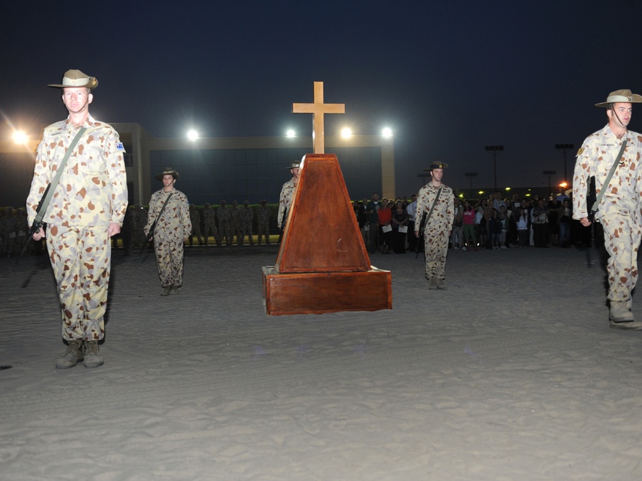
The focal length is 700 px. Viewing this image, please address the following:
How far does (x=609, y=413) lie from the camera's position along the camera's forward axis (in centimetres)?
399

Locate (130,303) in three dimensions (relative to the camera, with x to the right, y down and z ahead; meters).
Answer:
(-2.62, 0.87, 9.61)

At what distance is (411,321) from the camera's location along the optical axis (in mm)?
7438

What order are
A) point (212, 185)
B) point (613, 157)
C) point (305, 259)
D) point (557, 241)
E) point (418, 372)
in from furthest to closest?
1. point (212, 185)
2. point (557, 241)
3. point (305, 259)
4. point (613, 157)
5. point (418, 372)

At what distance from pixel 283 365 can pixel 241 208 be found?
22799 millimetres

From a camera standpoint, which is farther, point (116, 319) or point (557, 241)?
point (557, 241)

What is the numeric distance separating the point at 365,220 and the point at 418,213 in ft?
35.2

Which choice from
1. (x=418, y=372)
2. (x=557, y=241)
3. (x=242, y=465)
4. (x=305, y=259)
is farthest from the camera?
(x=557, y=241)

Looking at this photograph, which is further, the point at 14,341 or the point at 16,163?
the point at 16,163

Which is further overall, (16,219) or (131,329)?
(16,219)

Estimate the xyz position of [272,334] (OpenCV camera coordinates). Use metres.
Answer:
(-0.47, 0.92, 6.81)

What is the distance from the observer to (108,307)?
926 cm

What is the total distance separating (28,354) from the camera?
20.0ft

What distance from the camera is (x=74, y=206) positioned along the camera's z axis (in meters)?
5.40

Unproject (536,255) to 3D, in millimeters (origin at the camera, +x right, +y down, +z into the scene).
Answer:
(5516, 379, 17842)

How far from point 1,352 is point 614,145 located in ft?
19.5

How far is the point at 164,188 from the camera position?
35.4 feet

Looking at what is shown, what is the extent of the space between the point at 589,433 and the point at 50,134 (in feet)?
14.3

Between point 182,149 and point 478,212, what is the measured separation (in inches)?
1383

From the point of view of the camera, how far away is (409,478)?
10.3ft

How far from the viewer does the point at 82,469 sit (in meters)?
3.28

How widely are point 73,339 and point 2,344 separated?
1.48 metres

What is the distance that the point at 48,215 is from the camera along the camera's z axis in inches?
212
